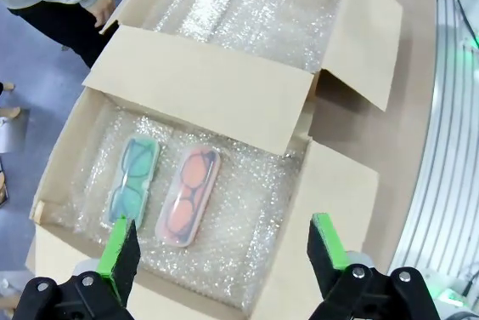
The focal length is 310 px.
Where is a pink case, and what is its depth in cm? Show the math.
Location: (188, 193)
Edges: (170, 245), (205, 146)
Size in pixels = sqrt((205 - 170)^2 + (245 - 146)^2) = 105 px
True size ≈ 17.1 cm
Distance = focal length * true size / size in pixels = 310 * 17.1 / 105 = 50.5 cm
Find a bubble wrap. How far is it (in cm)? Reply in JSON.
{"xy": [222, 265], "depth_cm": 44.4}
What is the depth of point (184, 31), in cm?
58.2
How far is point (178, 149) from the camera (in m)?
0.519
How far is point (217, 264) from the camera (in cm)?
44.6
